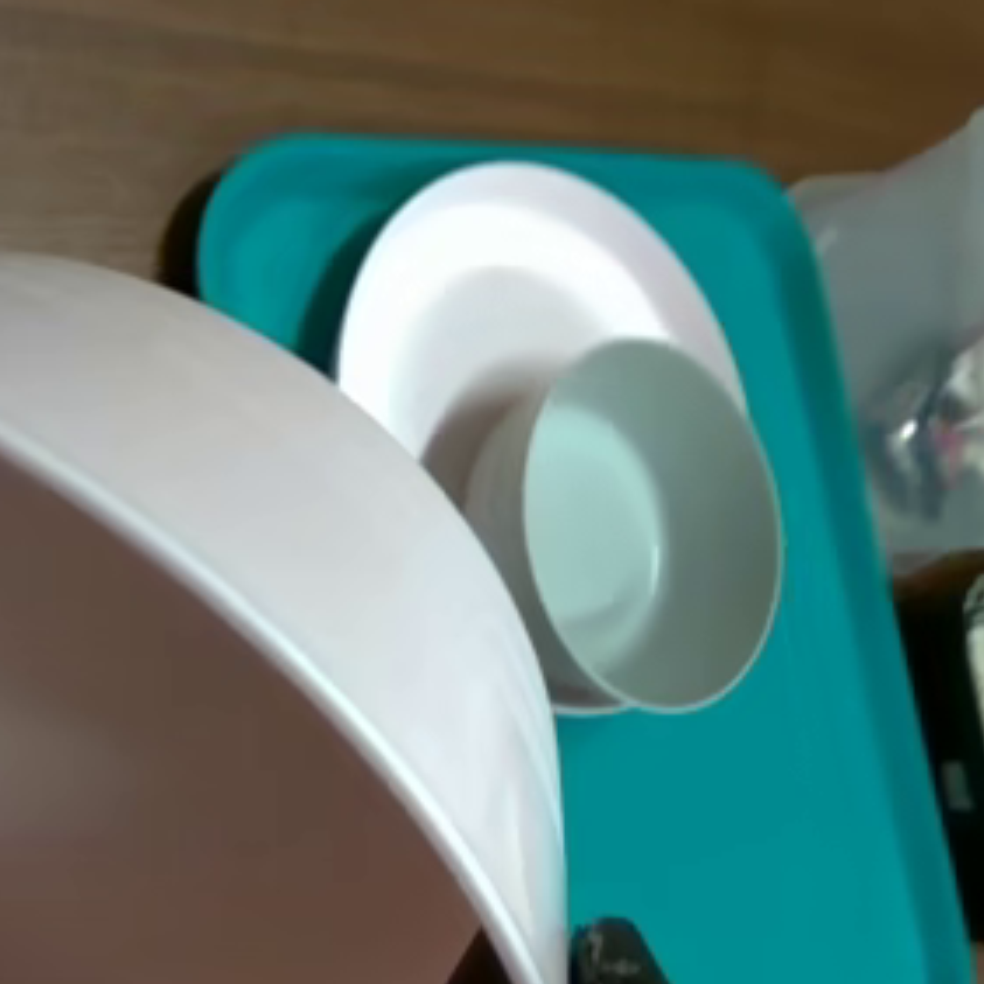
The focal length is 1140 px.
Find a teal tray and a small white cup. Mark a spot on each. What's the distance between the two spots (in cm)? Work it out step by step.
Teal tray: pixel (754, 838), depth ≈ 45.4 cm
Small white cup: pixel (621, 513), depth ≈ 41.4 cm
Gap in the image plane ≈ 13.9 cm
Depth gap = 45.4 - 41.4 = 4.0 cm
Distance = √(gap in the image plane² + depth gap²) = √(13.9² + 4.0²) = 14.5 cm
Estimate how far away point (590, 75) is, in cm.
45.1
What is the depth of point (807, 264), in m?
0.51
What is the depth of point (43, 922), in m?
0.14
